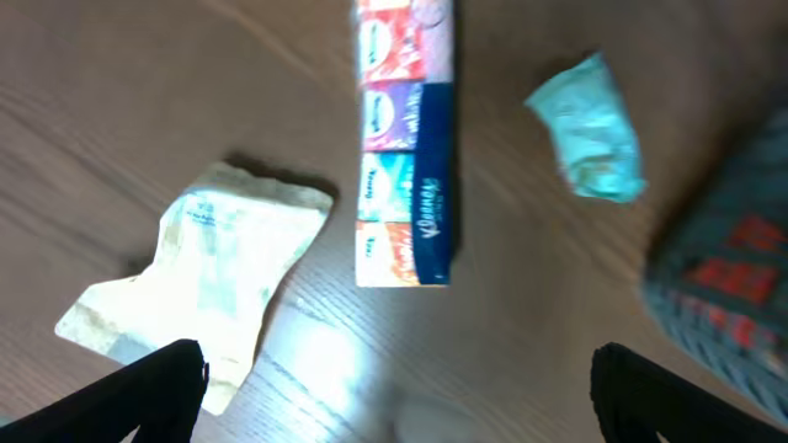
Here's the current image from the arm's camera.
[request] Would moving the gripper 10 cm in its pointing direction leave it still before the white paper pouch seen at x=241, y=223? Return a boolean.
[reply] true
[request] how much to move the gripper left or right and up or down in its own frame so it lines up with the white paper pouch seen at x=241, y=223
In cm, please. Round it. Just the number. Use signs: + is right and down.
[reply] [-13, 7]
